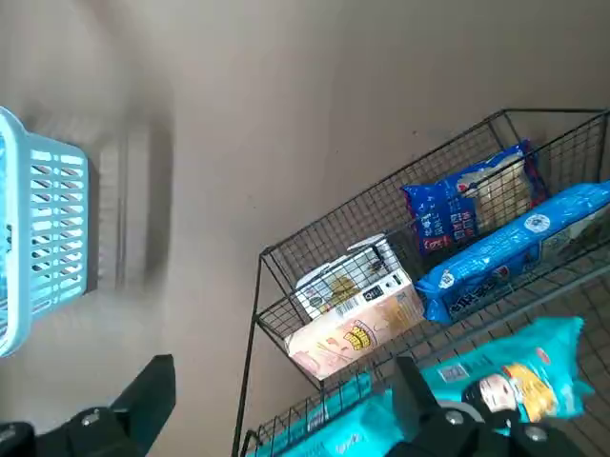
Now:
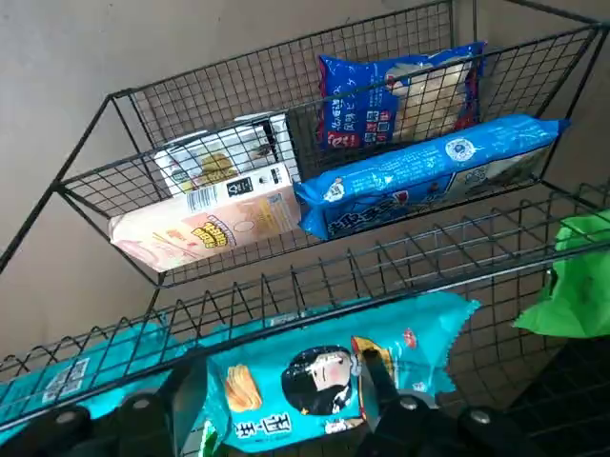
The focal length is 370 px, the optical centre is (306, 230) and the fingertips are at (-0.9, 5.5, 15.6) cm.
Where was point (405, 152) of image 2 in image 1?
[493, 237]
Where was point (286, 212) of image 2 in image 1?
[412, 307]
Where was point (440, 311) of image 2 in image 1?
[556, 330]
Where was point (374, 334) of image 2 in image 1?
[516, 360]
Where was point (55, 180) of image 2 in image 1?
[254, 313]
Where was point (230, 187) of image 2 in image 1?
[366, 295]
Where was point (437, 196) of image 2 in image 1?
[533, 264]
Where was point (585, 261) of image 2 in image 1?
out of view
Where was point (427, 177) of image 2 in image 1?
[518, 250]
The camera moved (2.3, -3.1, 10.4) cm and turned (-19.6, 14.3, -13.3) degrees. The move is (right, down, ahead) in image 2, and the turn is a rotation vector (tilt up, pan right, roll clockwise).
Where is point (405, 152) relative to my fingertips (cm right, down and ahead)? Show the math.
Same point in image 1: (493, 237)
Lens distortion: small
Corrected for the turn = (493, 237) rotated by (19.6, -14.3, 13.3) degrees = (401, 143)
Disparity in y = 143 - 152 = -9 px, too small to triangulate
Depth ~ 31.1 cm
Right of the camera = (x - centre x) * depth / focal length = (405 - 306) * 31.1 / 370 = 8.3 cm
Down from the camera = (y - centre y) * depth / focal length = (152 - 230) * 31.1 / 370 = -6.6 cm
Offset = (right, down, depth) - fingertips = (8.3, -6.6, 31.1) - (-0.9, 5.5, 15.6) = (9.2, -12.1, 15.5) cm
Is that point where the fingertips would close? no
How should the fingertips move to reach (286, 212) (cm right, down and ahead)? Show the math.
Same point in image 1: (412, 307)
Lens distortion: small
Corrected for the turn = (412, 307) rotated by (19.6, -14.3, 13.3) degrees = (311, 190)
Disparity in x = 311 - 286 = 25 px
Pixels from centre = 311 - 306 = 5 px
Depth = (focal length * move right - pixels from centre * move ahead) / disparity = (370 * 2.3 - 5 * 10.4) / 25 = (851 - 52) / 25 = 799 / 25 = 32.0 cm
Right of the camera = (x - centre x) * depth / focal length = (286 - 306) * 32.0 / 370 = -1.7 cm
Down from the camera = (y - centre y) * depth / focal length = (212 - 230) * 32.0 / 370 = -1.6 cm
Offset = (right, down, depth) - fingertips = (-1.7, -1.6, 32.0) - (-0.9, 5.5, 15.6) = (-0.8, -7.1, 16.4) cm
Is that point where the fingertips would close? no
